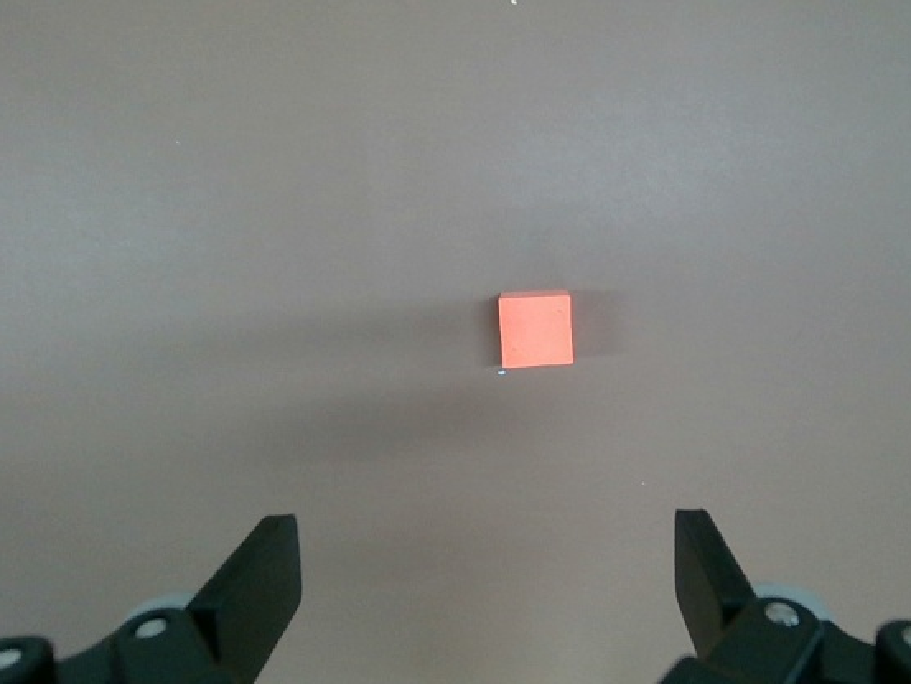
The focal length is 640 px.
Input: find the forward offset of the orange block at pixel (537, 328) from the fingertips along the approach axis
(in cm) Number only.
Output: 39
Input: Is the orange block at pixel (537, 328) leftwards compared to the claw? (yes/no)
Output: no
